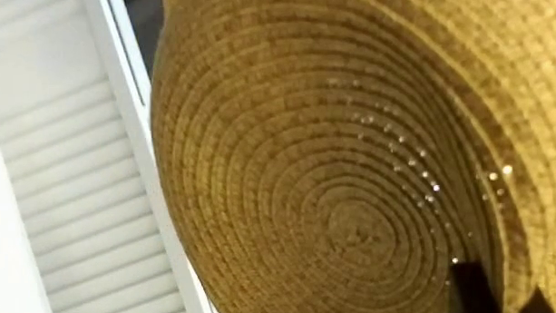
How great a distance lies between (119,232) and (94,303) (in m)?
0.120

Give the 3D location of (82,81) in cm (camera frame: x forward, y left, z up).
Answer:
(122.3, 33.0, 12.5)

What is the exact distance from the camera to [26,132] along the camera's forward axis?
1.171 m

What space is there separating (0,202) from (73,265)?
0.160 meters

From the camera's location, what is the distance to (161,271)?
1.065 meters

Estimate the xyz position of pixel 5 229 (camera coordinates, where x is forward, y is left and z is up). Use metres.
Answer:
(1.130, 0.428, -0.119)

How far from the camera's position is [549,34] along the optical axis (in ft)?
0.429

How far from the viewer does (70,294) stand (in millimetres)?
1107

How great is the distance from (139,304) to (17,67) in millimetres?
485

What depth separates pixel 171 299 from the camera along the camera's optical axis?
1058mm

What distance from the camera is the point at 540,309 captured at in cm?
13.1

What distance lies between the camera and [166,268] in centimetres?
106.3

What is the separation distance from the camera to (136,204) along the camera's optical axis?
1.085 meters

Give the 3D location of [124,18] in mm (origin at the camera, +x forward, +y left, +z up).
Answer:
(1247, 262, 237)

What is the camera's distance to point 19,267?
1.111 m
